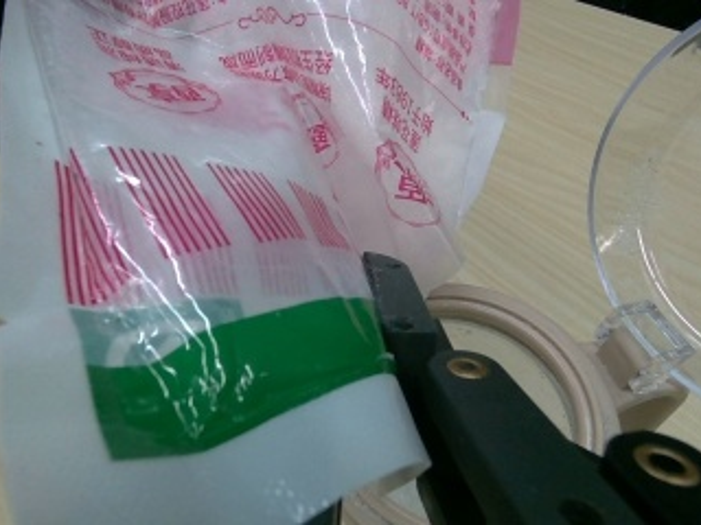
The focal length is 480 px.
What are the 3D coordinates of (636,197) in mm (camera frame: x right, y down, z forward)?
(72, -16, 125)

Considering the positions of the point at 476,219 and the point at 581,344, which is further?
the point at 476,219

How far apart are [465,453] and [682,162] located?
339 mm

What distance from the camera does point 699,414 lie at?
0.701ft

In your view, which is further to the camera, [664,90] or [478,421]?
[664,90]

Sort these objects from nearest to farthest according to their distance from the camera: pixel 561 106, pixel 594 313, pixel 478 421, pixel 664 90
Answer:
pixel 478 421
pixel 664 90
pixel 594 313
pixel 561 106

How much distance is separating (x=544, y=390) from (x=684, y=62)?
0.086 m

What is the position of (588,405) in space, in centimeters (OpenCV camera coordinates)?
(6.0, 3.7, 12.5)

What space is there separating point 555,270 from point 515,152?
10.6 centimetres

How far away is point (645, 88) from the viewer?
0.362 ft

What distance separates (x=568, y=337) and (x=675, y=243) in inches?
7.35

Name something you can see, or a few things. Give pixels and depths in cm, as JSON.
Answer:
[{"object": "tabletop", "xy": [537, 132], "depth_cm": 35.0}]

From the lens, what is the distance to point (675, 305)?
0.813 feet

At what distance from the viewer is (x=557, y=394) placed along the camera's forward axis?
0.133 metres

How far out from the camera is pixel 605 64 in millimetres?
404

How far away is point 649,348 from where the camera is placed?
0.392ft

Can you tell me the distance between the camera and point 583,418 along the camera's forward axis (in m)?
0.123

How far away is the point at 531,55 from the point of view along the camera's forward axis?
0.421m
